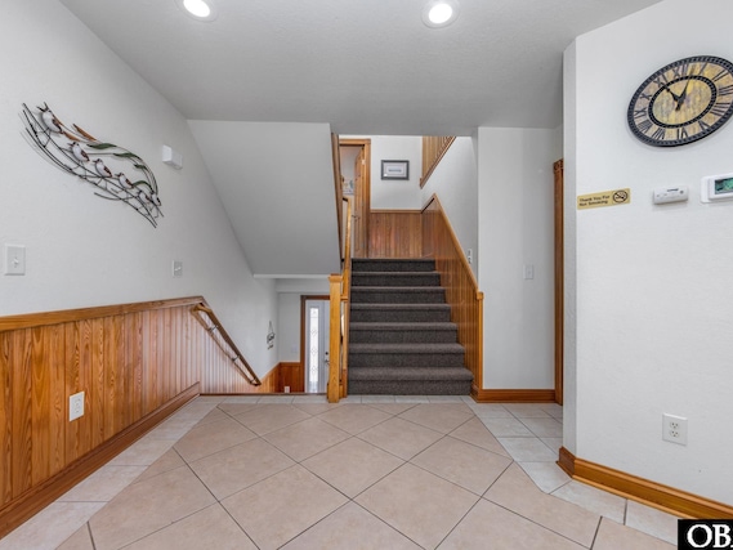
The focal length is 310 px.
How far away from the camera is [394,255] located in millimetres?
5395

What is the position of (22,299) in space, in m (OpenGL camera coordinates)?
(-1.39, -0.10, -1.25)

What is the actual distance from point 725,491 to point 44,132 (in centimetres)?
317

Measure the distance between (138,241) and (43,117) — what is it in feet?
2.40

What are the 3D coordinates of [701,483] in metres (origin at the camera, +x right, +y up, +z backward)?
(1.37, -0.85, -1.24)

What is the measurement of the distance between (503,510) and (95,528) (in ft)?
5.42

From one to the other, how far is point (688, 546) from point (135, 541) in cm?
205

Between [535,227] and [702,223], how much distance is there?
1274 mm

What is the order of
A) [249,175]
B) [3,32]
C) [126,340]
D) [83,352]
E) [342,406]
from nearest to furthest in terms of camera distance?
[3,32], [83,352], [126,340], [342,406], [249,175]

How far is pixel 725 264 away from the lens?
1.20m

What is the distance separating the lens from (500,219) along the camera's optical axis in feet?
8.21

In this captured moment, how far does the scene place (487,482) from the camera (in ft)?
4.90

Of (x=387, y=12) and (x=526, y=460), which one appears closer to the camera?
(x=387, y=12)

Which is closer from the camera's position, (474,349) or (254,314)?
(474,349)

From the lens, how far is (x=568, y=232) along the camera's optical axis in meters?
1.59

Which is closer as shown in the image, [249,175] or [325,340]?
[249,175]

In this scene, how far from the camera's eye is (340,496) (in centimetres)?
139

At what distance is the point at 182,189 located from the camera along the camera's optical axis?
2.40 metres

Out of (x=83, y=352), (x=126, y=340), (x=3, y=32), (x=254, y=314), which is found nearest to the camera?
(x=3, y=32)

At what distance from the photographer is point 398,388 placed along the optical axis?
259 centimetres

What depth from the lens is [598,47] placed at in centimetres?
149

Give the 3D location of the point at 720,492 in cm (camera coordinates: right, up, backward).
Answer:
(141, -87, -121)

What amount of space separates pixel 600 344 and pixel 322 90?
217cm
